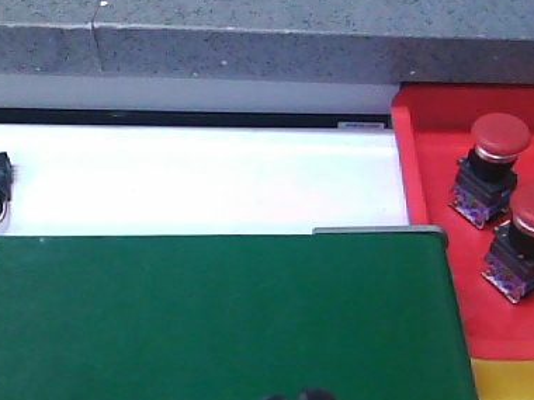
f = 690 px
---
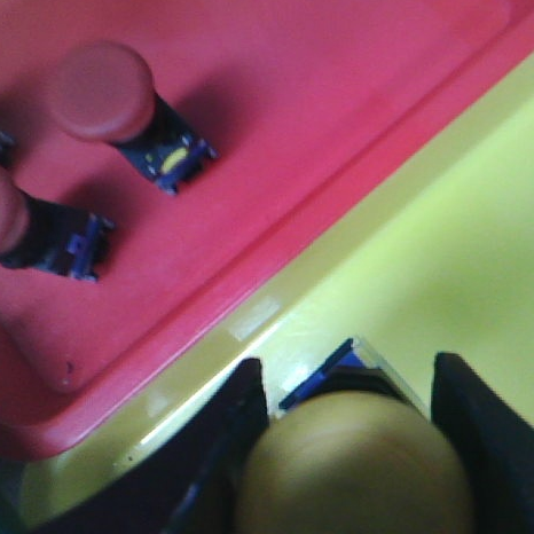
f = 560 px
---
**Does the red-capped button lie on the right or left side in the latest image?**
Left

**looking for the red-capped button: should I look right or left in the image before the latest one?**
Right

